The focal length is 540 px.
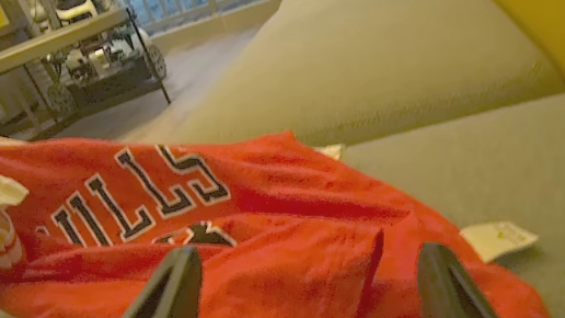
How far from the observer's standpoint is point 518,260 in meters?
0.264

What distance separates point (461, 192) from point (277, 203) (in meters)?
0.116

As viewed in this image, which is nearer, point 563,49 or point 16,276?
point 16,276

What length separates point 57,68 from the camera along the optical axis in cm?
311.6

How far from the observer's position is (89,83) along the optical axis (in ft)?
9.948

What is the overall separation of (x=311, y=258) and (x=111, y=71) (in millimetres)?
3044

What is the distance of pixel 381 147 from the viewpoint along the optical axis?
0.455 metres

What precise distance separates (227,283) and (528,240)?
0.153 metres

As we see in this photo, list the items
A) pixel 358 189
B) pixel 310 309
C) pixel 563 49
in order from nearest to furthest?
1. pixel 310 309
2. pixel 358 189
3. pixel 563 49

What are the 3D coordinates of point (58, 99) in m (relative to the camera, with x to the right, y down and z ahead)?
(-1.205, -0.315, 2.999)

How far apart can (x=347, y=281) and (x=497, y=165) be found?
17.8 centimetres

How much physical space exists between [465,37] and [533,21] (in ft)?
0.313

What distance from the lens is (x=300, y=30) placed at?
107.2cm

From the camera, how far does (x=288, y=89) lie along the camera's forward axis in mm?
765

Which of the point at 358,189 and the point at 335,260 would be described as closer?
the point at 335,260

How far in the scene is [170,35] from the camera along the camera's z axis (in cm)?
416.2

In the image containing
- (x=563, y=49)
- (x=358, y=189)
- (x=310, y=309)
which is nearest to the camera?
(x=310, y=309)

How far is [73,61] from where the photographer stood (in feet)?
10.423

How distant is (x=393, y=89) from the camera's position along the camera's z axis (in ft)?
2.216

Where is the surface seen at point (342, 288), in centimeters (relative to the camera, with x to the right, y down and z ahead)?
(2.6, 5.6, 22.7)

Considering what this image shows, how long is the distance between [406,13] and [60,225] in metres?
0.761

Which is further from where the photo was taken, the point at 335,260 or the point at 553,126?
the point at 553,126

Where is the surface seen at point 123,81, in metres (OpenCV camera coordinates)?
(-0.880, -0.420, 3.085)
